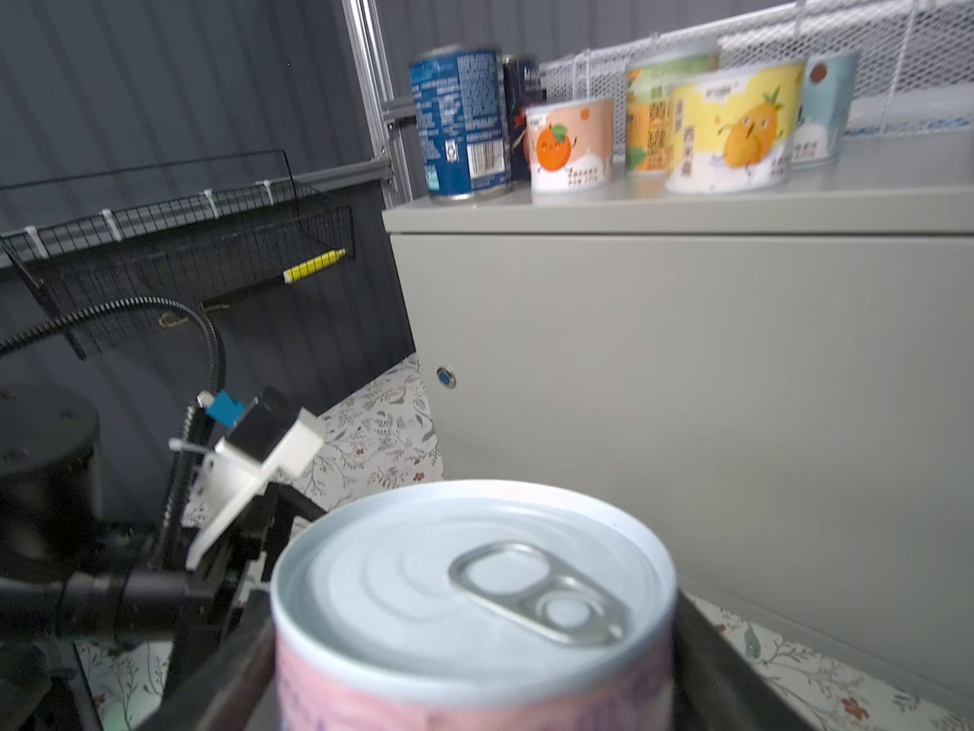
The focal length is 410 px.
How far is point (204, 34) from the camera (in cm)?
58.6
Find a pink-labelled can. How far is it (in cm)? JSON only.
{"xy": [473, 605], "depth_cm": 6.7}
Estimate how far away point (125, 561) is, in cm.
21.8
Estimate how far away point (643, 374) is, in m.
0.33
